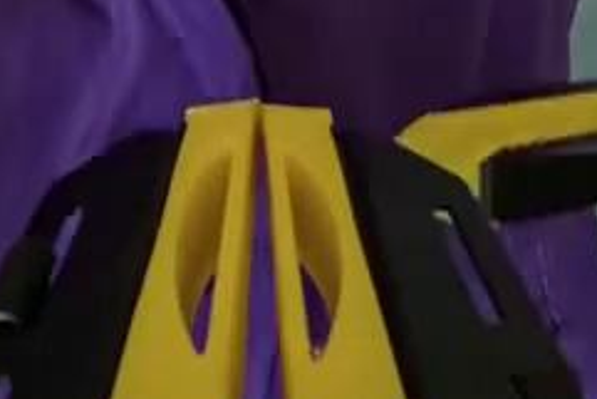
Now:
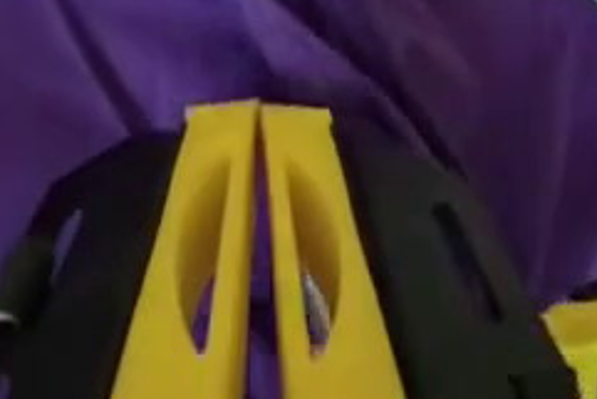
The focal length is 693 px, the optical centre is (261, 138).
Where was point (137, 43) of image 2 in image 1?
out of view
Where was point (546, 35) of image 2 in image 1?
out of view
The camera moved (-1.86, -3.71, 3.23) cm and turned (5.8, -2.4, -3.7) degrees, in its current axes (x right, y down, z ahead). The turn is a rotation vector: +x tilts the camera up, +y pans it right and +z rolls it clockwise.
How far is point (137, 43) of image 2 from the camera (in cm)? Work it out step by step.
Match in image 1: out of view, so can't triangulate
Estimated depth ≈ 25.9 cm
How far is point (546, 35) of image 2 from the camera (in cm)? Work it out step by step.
Match in image 1: out of view, so can't triangulate
Estimated depth ≈ 45.7 cm
